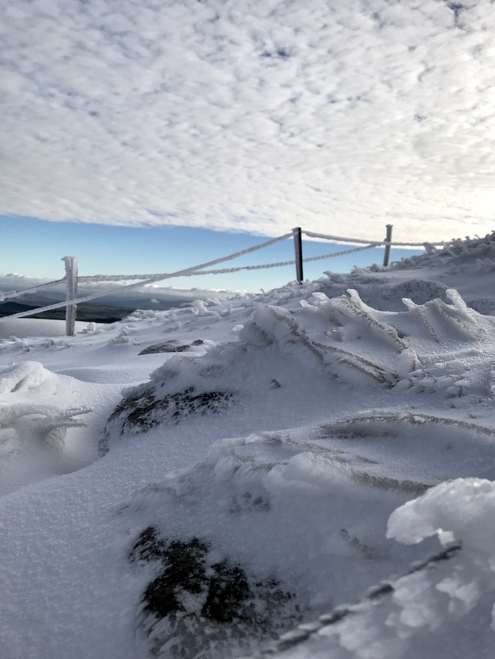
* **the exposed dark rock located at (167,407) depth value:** 297.8cm
